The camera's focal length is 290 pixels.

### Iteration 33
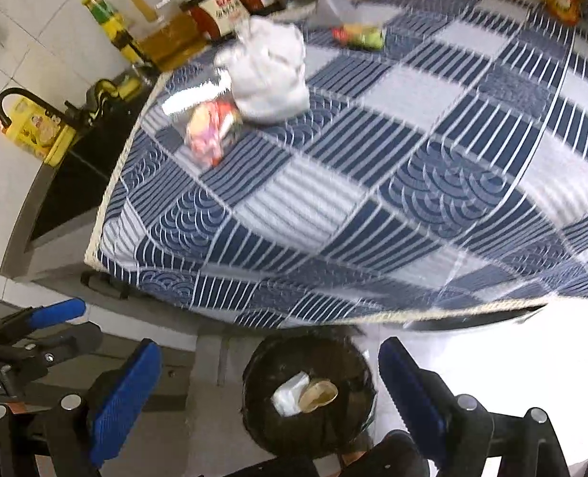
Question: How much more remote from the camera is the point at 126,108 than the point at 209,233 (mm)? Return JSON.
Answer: {"result_mm": 300}

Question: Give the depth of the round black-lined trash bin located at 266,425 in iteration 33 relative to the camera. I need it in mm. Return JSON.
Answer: {"result_mm": 479}


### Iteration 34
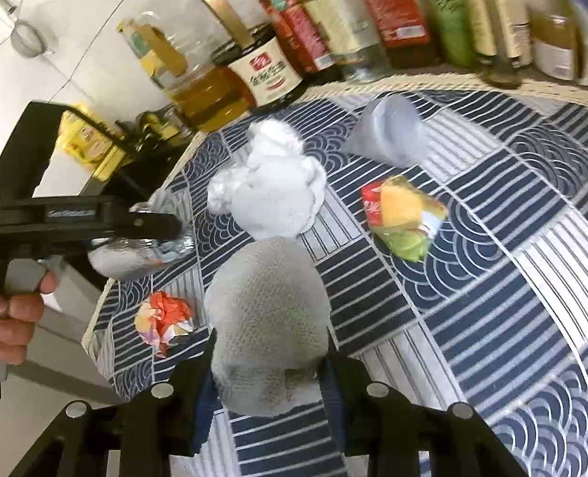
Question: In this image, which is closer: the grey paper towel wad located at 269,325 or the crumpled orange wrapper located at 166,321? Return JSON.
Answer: {"result": "grey paper towel wad"}

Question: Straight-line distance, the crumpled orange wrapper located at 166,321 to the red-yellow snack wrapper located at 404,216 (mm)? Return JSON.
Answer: {"result_mm": 187}


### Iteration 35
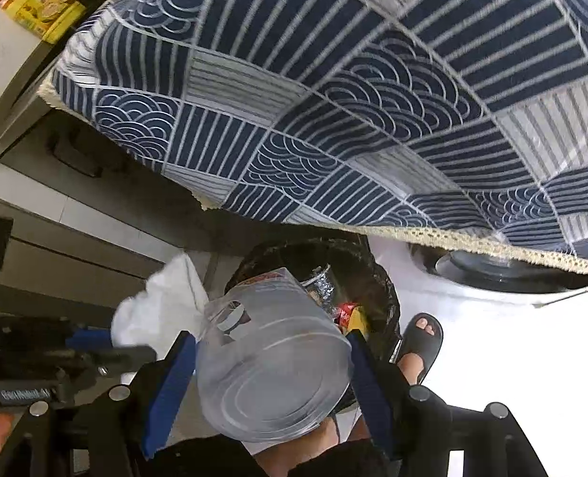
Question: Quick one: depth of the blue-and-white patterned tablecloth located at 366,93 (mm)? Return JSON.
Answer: {"result_mm": 149}

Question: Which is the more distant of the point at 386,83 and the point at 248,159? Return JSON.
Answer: {"result": "point at 248,159"}

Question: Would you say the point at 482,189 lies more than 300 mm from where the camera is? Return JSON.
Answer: {"result": false}

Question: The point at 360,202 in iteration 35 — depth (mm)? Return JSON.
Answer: {"result_mm": 298}

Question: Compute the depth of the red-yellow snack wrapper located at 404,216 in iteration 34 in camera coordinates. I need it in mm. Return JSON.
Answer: {"result_mm": 175}

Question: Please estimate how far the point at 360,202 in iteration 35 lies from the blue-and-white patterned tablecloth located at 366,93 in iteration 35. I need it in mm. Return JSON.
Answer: {"result_mm": 157}

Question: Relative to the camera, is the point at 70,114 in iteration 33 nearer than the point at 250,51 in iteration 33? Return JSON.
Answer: {"result": false}

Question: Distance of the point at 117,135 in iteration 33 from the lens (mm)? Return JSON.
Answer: {"result_mm": 601}

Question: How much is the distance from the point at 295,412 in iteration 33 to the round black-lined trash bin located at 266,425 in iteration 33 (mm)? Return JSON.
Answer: {"result_mm": 65}

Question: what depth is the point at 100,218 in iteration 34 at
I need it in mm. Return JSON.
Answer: {"result_mm": 136}

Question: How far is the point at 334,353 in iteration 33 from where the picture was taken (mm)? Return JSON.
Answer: {"result_mm": 513}

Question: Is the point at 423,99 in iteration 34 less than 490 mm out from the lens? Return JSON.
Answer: {"result": true}

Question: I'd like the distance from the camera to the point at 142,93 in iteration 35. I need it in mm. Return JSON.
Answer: {"result_mm": 188}

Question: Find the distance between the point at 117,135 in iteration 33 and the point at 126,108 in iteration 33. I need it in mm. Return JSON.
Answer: {"result_mm": 97}

